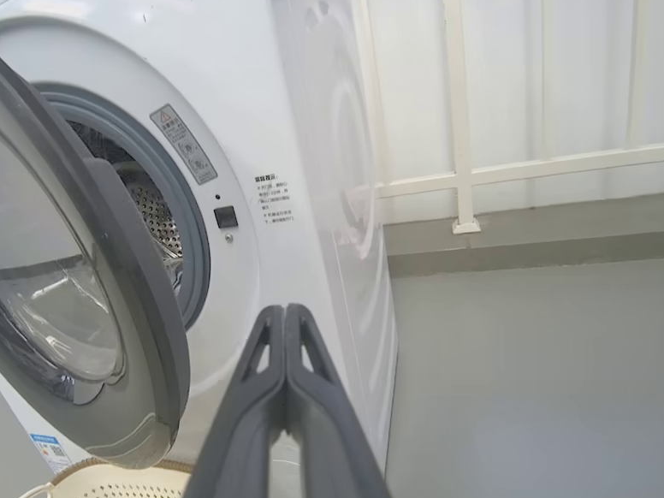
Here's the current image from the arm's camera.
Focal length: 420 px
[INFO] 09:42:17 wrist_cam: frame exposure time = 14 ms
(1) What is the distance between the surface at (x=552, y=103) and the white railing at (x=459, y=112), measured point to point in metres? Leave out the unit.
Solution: 0.222
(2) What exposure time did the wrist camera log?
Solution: 14 ms
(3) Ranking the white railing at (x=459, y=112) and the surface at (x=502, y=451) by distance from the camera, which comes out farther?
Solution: white railing at (x=459, y=112)
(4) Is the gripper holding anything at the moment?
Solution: No, its fingers are closed together with nothing visible between them.
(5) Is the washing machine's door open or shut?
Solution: The washing machine's door is open.
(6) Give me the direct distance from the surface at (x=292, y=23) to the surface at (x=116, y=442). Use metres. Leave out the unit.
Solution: 0.427
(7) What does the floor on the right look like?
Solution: A smooth, plain grey floor
